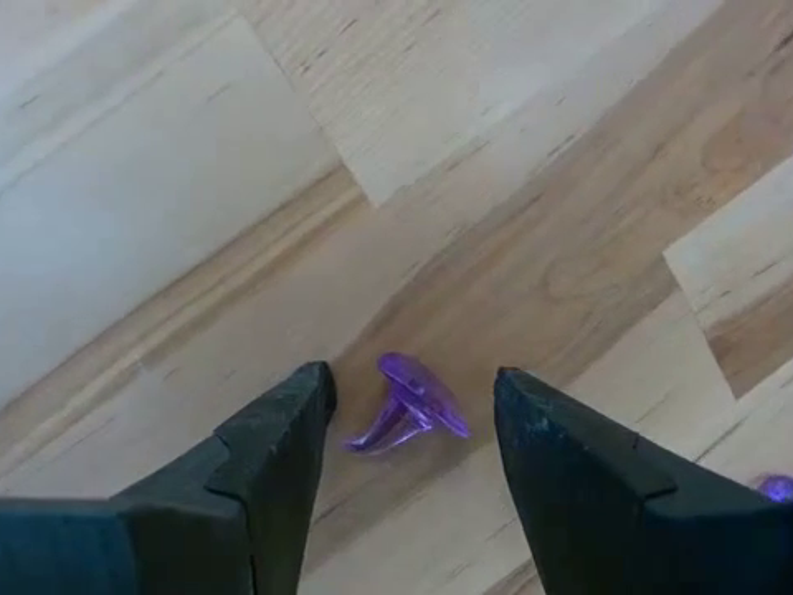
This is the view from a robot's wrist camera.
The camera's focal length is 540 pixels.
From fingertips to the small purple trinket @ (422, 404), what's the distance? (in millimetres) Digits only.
5
